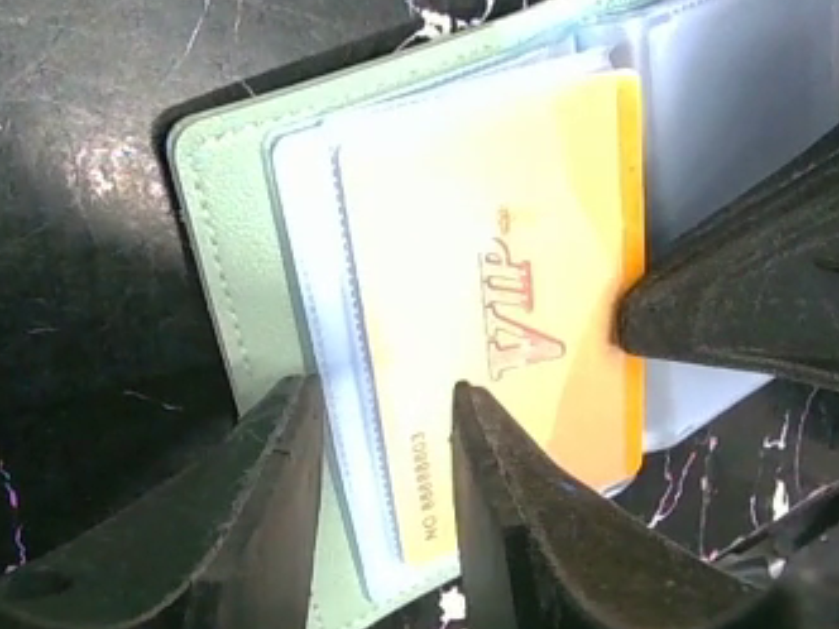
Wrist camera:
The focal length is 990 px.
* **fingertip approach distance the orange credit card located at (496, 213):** 3.6 cm
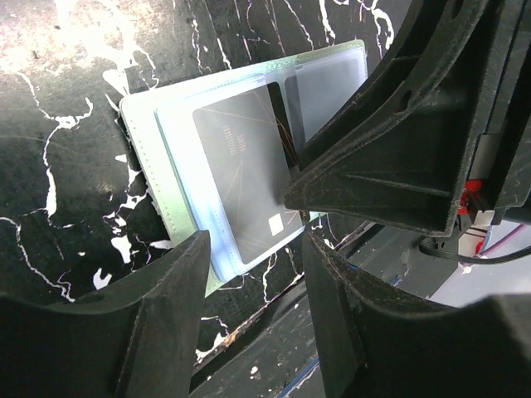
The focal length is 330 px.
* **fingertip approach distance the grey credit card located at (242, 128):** 5.5 cm
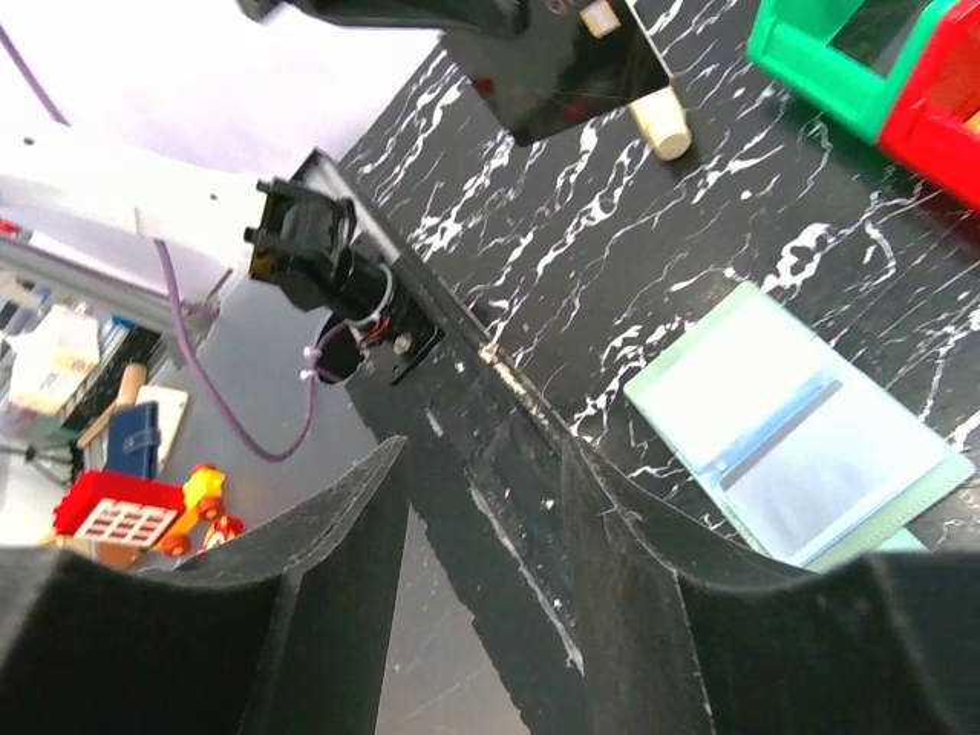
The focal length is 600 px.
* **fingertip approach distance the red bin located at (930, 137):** 20.7 cm
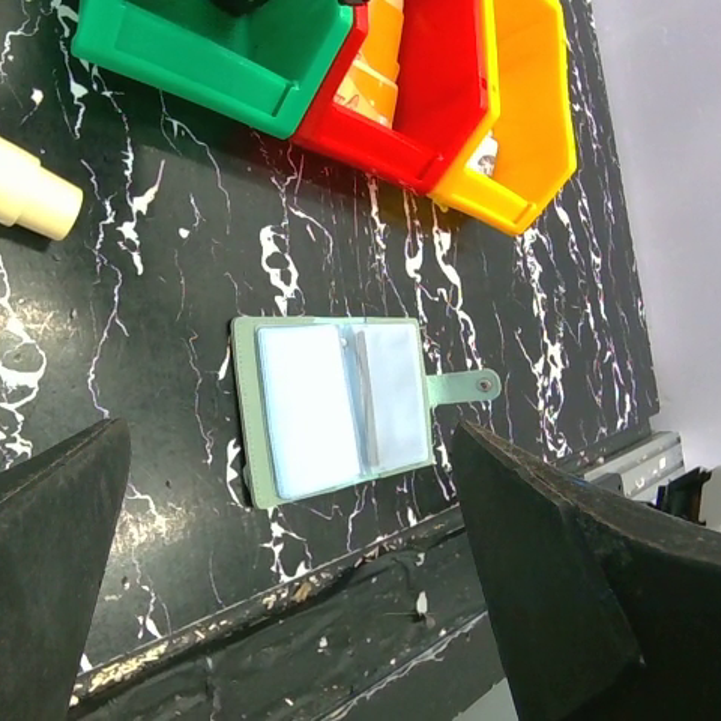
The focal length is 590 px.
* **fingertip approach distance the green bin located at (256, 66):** 22.0 cm
